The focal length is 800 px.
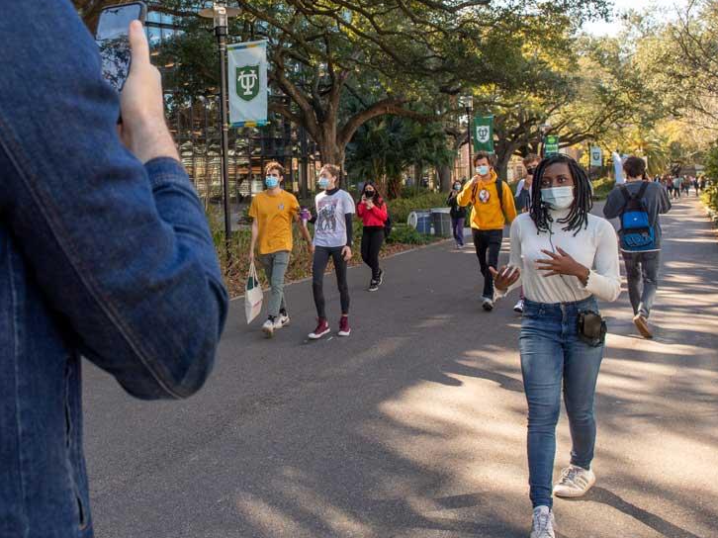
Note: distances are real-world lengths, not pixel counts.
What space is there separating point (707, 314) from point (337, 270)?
4.78 m

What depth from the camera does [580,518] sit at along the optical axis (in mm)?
4211

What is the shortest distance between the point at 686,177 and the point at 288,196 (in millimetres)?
73218

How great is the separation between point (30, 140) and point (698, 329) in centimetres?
954

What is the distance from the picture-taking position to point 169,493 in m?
4.60

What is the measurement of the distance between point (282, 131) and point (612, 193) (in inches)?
1320

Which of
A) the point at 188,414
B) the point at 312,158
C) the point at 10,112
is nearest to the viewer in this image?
the point at 10,112

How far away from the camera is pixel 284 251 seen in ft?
32.6

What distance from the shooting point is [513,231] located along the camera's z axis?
472 centimetres

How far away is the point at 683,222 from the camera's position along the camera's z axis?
3121 centimetres

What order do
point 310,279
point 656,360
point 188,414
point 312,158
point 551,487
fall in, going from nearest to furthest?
1. point 551,487
2. point 188,414
3. point 656,360
4. point 310,279
5. point 312,158

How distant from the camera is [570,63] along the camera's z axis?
31602mm

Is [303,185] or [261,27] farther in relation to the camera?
[303,185]

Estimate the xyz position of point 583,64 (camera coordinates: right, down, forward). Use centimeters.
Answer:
(1366, -1240, 4902)

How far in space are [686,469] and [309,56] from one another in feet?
67.4

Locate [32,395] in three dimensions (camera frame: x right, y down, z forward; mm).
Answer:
(-373, 144, 913)

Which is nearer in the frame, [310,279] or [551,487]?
[551,487]

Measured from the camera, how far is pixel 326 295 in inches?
496

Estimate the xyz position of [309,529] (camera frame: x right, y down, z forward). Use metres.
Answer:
(-0.25, 1.32, 4.07)

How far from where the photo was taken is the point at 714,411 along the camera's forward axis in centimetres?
600

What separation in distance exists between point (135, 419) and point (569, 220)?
3548 mm

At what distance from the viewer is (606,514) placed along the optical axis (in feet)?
13.9

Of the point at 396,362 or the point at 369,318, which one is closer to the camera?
the point at 396,362
